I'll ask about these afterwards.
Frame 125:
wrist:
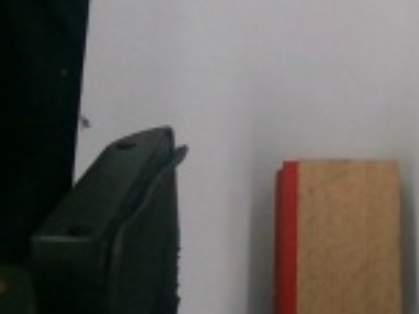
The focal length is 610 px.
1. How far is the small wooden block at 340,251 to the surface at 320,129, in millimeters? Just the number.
33
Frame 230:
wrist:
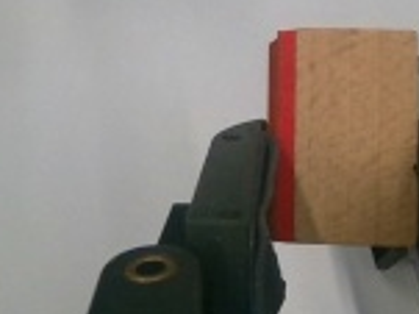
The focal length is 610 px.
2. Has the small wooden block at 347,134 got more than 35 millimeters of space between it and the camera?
yep
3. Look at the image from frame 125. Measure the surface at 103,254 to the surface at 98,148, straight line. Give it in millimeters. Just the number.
82
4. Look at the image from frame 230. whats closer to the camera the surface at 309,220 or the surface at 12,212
surface at 309,220
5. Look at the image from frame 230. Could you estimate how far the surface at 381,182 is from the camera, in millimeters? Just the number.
81
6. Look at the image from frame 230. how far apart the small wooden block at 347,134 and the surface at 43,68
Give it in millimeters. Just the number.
179
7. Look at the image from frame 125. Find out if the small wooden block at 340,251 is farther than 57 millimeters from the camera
yep
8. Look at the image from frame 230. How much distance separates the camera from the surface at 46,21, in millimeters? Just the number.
246
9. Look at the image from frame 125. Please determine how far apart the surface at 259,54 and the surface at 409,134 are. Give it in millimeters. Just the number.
40
